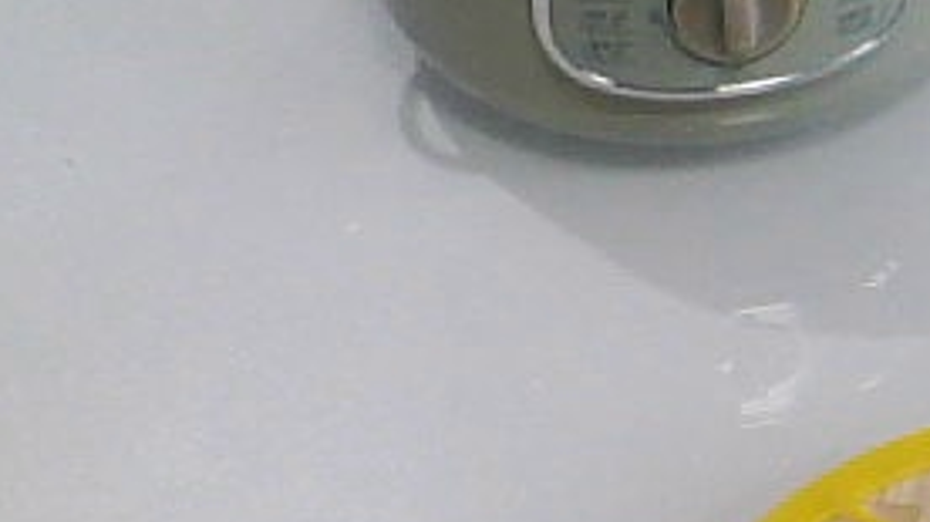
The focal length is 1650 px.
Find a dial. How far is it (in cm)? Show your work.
Pixel: (722, 5)
Endpoints: (668, 5), (800, 5)
Apparent size = 800 − 668 = 132 px
True size ≈ 4.1 cm
Distance from the camera = focal length × true size / apparent size = 1650 × 4.1 / 132 = 51.2 cm
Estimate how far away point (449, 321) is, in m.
0.55
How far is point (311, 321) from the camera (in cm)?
55.1
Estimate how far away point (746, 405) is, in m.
0.51
